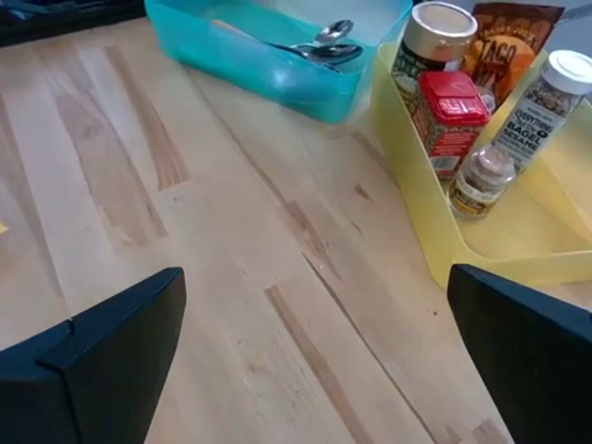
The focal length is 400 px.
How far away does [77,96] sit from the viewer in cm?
41.6

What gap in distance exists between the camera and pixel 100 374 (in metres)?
0.067

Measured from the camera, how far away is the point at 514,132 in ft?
1.231

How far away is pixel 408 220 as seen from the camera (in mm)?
360

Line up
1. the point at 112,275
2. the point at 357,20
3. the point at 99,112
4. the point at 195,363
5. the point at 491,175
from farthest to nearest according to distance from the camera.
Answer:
the point at 357,20
the point at 99,112
the point at 491,175
the point at 112,275
the point at 195,363

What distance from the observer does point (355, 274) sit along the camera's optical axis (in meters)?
0.325

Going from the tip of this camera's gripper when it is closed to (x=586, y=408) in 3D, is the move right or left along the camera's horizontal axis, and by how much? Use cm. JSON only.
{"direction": "right", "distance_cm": 4.2}

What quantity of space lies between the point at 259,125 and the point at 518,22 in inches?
10.23

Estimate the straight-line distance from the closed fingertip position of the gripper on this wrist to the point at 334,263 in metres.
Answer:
0.221

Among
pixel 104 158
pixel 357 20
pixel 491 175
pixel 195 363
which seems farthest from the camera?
pixel 357 20

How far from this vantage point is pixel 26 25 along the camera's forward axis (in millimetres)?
451

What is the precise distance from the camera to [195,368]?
27.2 centimetres

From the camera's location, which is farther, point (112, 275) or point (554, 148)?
point (554, 148)

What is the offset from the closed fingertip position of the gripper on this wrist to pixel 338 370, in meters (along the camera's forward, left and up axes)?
(0.170, -0.020, -0.085)

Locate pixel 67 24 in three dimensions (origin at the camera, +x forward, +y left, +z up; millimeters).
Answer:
(474, 274, 237)

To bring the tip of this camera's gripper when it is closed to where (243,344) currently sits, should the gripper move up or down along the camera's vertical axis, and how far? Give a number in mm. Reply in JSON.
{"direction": "down", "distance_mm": 68}

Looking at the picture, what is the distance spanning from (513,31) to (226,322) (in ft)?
1.196

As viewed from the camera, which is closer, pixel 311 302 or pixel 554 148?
pixel 311 302

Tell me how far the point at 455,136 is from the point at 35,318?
0.352 metres

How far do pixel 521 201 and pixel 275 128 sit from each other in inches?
9.78

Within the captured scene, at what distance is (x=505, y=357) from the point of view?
9.0 cm

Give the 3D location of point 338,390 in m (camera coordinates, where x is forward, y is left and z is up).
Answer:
(0.272, -0.029, -0.113)

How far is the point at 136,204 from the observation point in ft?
1.133

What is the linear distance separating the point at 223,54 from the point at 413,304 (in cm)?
31.8

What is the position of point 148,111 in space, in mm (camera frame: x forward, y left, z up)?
(412, 152, 114)

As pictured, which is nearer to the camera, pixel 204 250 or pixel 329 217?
pixel 204 250

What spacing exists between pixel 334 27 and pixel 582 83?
0.948ft
